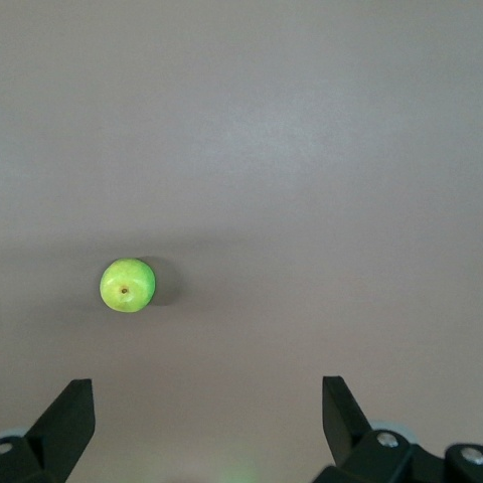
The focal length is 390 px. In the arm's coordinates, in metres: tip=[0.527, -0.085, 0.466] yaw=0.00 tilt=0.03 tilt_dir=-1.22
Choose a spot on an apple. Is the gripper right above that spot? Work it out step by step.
Apple: pixel (127, 286)
Going straight down, the gripper lands at: (221, 238)
Gap right in the picture ~ -0.137 m
Gap up in the picture ~ -0.059 m
Picture right, in the arm's axes = (cos(yaw), sin(yaw)) = (cos(0.00), sin(0.00)) = (1.000, 0.000)
Picture up, in the arm's axes = (-sin(yaw), cos(yaw)) = (0.000, 1.000)
Move = gap right * picture right + gap up * picture up = -0.137 * (1.000, 0.000) + (-0.059) * (0.000, 1.000) = (-0.137, -0.059) m
Goal = tip + move = (0.527, -0.085) + (-0.137, -0.059) = (0.390, -0.144) m
Length of the move = sqrt((-0.137)**2 + (-0.059)**2) = 0.149 m
Lined up (within 0.02 m)? 0.149 >= 0.02, so no
